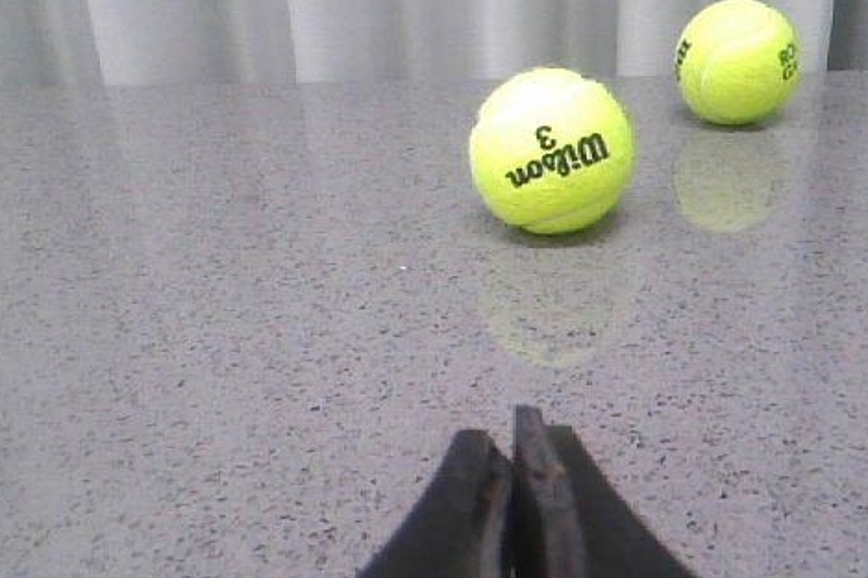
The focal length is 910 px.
* **the Wilson ball distance from viewpoint:** 356 millimetres
* **the Wilson ball physical width:** 67 millimetres
